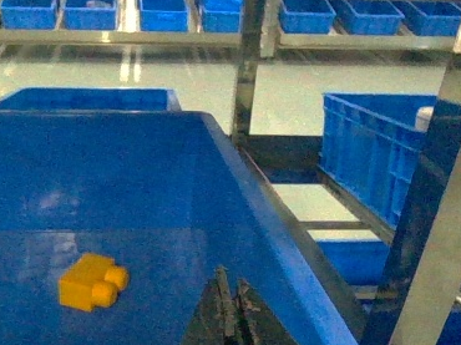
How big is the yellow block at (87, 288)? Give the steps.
True size ≈ 7.0 cm
Edges: (72, 307), (114, 259)
Apparent size = √((114 - 72)² + (307 - 259)²) = 64 px
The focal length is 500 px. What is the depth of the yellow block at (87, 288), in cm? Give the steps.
Distance from the camera = focal length × true size / apparent size = 500 × 7.0 / 64 = 54.7 cm
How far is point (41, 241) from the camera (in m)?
0.66
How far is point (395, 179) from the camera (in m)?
0.78
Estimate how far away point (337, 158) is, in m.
1.02
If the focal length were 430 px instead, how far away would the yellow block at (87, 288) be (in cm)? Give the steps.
Distance from the camera = focal length × true size / apparent size = 430 × 7.0 / 64 = 47.0 cm
